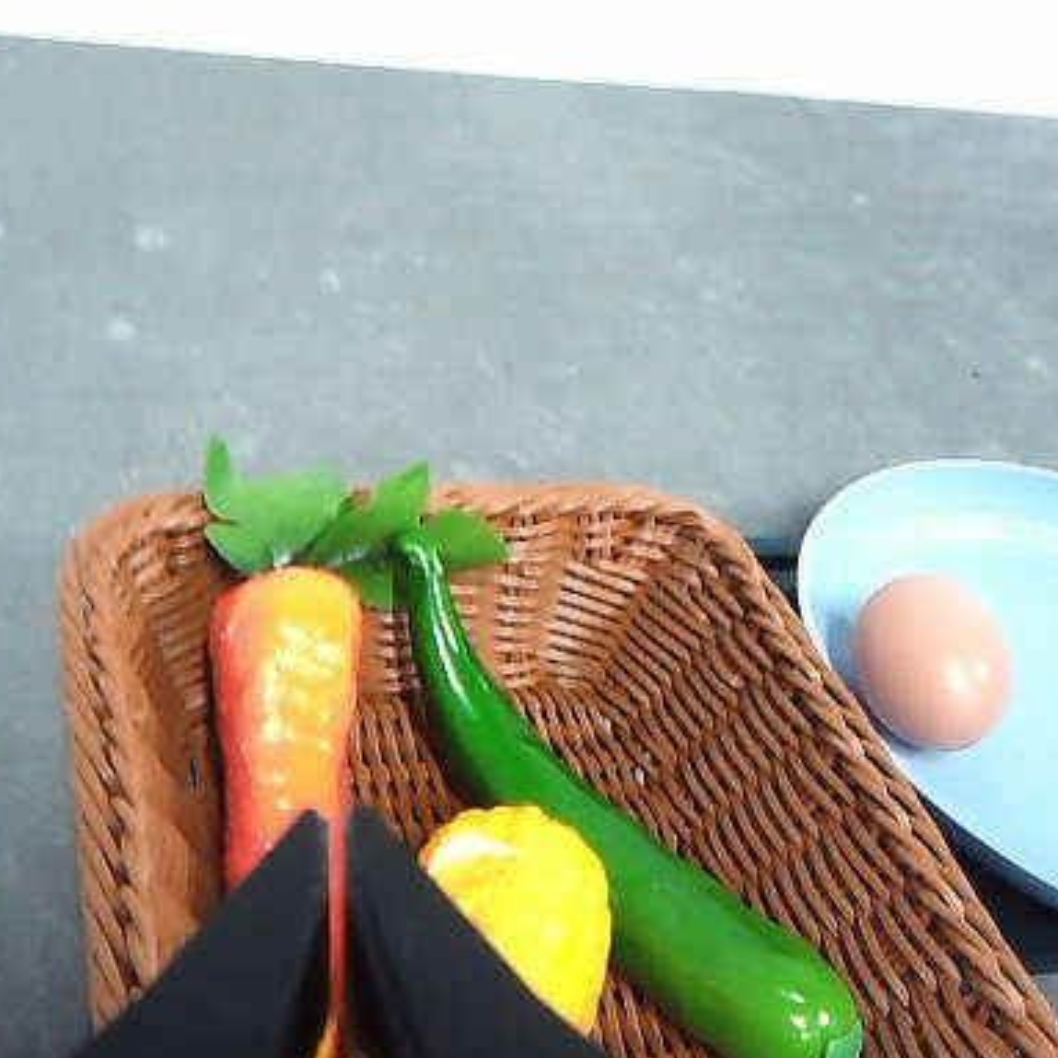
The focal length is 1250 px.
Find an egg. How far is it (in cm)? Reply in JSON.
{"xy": [935, 650], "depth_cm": 38.5}
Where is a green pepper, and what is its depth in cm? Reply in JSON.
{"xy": [744, 982], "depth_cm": 28.4}
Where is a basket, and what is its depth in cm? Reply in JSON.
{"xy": [633, 622], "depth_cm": 38.1}
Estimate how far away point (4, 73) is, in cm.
65.1
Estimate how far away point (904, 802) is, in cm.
30.7
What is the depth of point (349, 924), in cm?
10.4
